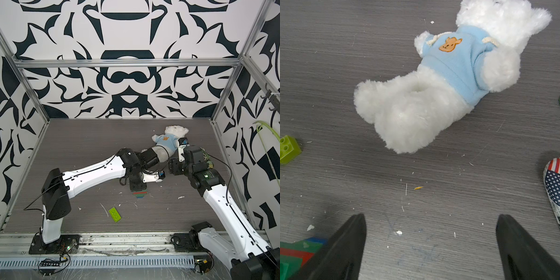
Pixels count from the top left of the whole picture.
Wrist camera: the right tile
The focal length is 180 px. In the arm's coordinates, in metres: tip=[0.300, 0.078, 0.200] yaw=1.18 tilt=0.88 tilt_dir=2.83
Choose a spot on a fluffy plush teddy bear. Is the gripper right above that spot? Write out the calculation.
Fluffy plush teddy bear: pixel (417, 109)
Spot straight below the gripper: (447, 211)
Error right in the image ≈ -0.025 m
Error up in the image ≈ 0.091 m
Image right, in the arm's axes = (cos(yaw), sin(yaw)) = (cos(1.18), sin(1.18)) = (0.381, 0.925)
Image up, in the arm's axes = (-sin(yaw), cos(yaw)) = (-0.925, 0.381)
Move = error right × image right + error up × image up = -0.025 × (0.381, 0.925) + 0.091 × (-0.925, 0.381) = (-0.094, 0.012) m
Goal = tip + move = (0.300, 0.078) + (-0.094, 0.012) = (0.206, 0.090) m
Distance to move = √((-0.094)² + 0.012²) = 0.095 m
Lined up (within 0.02 m)? 0.095 ≥ 0.02, so no
